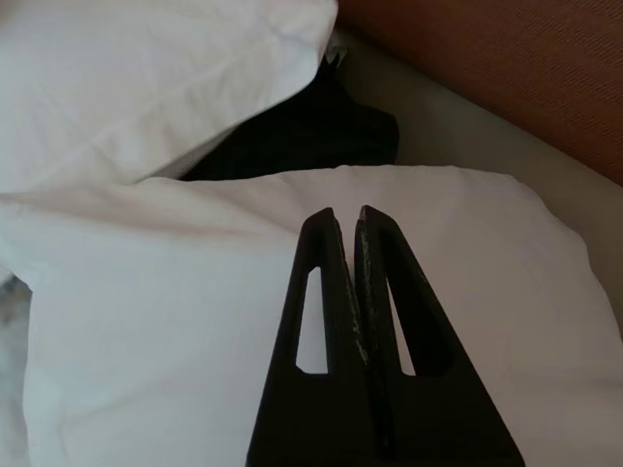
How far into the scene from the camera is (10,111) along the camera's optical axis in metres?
0.423

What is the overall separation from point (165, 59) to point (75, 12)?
9.6 centimetres

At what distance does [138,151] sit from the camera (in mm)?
443

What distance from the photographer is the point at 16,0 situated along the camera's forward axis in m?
0.445

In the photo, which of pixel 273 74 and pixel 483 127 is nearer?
pixel 273 74

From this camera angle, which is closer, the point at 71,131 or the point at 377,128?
the point at 71,131

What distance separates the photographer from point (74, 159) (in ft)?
1.408

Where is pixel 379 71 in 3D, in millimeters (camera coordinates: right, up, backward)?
(89, 211, -667)

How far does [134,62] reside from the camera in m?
0.434

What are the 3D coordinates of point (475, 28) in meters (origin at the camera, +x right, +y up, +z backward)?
(0.150, 0.188, -0.467)

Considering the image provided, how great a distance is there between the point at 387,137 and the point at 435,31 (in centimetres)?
14.7

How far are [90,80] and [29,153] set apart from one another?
7.9cm

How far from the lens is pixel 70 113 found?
0.425 m

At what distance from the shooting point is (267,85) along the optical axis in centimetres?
44.9

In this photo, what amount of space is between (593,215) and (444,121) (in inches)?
8.41

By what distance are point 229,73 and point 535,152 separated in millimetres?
307

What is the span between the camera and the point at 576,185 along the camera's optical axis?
1.530 feet

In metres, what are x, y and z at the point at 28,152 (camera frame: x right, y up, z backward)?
(-0.235, 0.067, -0.422)

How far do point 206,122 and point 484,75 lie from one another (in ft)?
0.875

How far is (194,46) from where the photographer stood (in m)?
0.439

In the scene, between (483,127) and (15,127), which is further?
(483,127)
